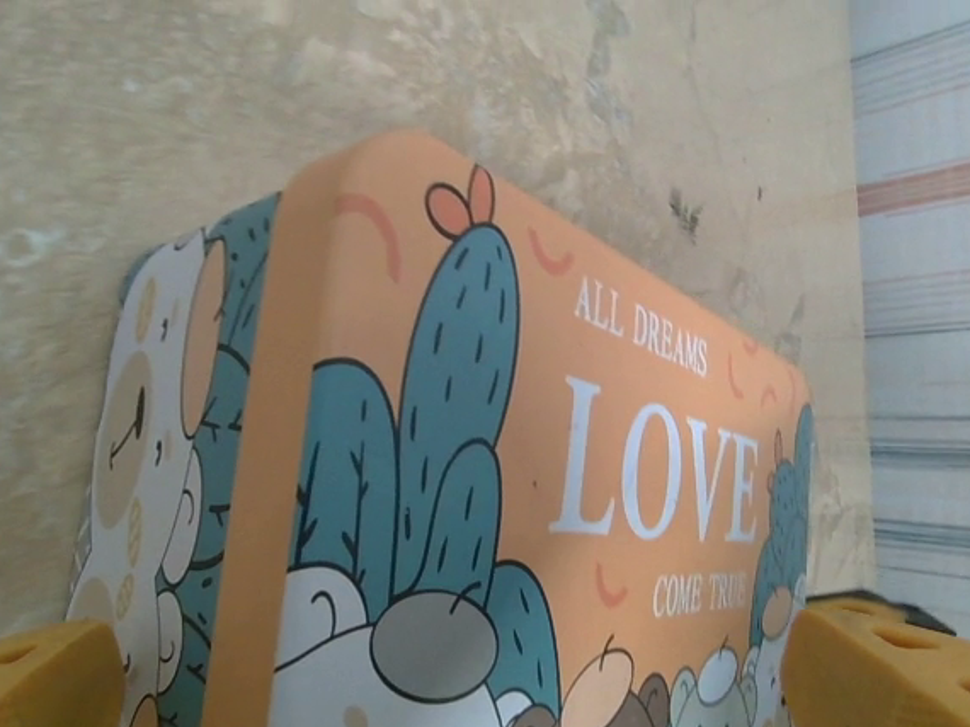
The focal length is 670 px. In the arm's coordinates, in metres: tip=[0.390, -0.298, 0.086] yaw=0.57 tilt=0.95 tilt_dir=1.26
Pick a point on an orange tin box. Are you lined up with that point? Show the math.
Orange tin box: at (445, 528)
Going straight down, the gripper lands at: (446, 643)
Offset right in the picture ≈ -0.009 m
Offset up in the picture ≈ 0.017 m
Picture right, in the arm's axes = (cos(yaw), sin(yaw)) = (cos(0.57), sin(0.57)) = (0.842, 0.540)
Picture up, in the arm's axes = (-sin(yaw), cos(yaw)) = (-0.540, 0.842)
Move = offset right × picture right + offset up × picture up = -0.009 × (0.842, 0.540) + 0.017 × (-0.540, 0.842) = (-0.017, 0.009) m
Goal = tip + move = (0.390, -0.298) + (-0.017, 0.009) = (0.373, -0.289) m
Length of the move = √((-0.017)² + 0.009²) = 0.019 m
Lined up (within 0.02 m)? 0.019 < 0.02, so yes
